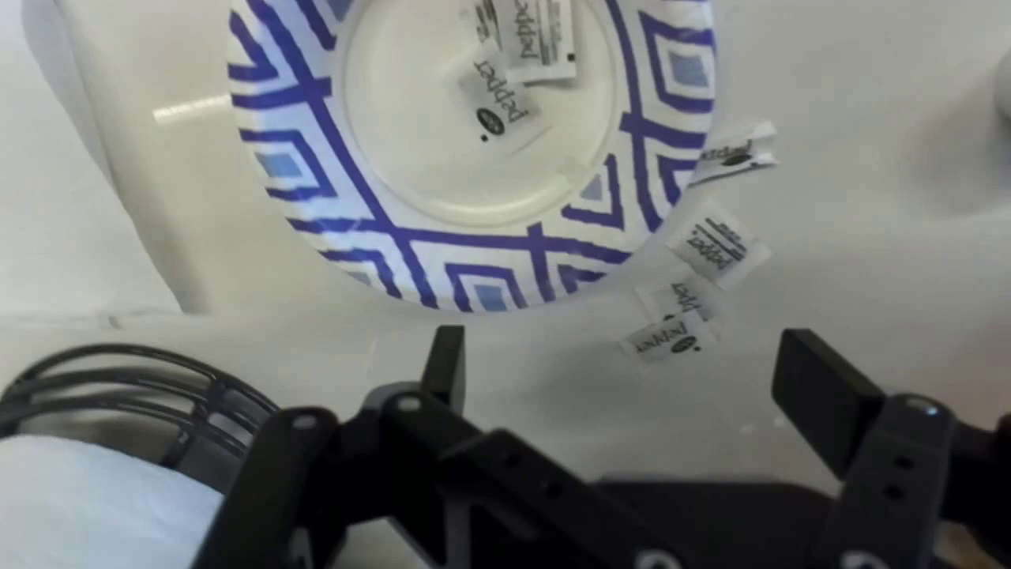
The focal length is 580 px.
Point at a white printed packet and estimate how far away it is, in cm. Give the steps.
Position in the image: (714, 243)
Opposite edges: (698, 273), (742, 223)
Size in the image = √((742 − 698)² + (273 − 223)²) = 67 px
Physical size ≈ 2.7 cm
Depth = focal length × physical size ÷ size in the image = 580 × 2.7 ÷ 67 = 23.4 cm
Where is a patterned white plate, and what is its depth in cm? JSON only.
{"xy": [451, 263], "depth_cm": 22.0}
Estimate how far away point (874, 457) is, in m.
0.09
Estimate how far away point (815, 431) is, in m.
0.14
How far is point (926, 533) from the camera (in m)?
0.07
